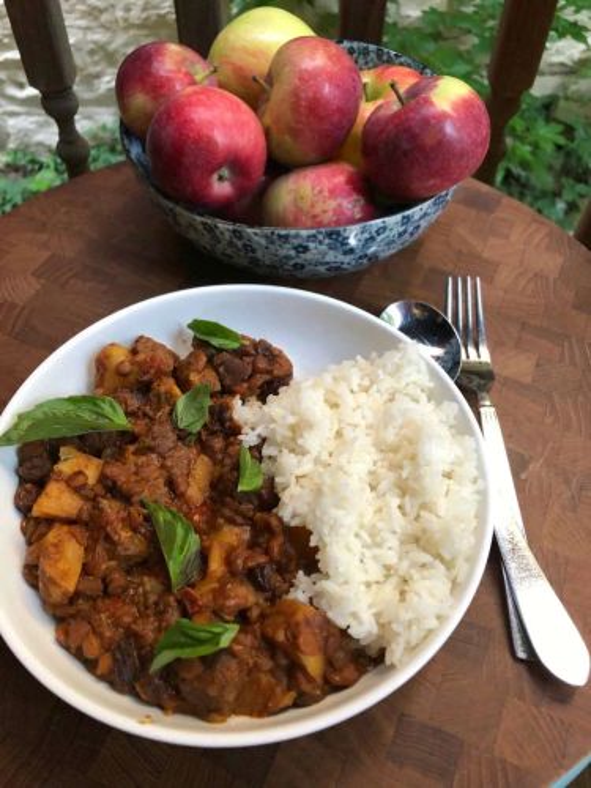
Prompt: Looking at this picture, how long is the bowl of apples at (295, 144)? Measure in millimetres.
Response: 202

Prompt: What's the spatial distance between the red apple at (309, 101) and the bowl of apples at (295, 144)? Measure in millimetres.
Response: 26

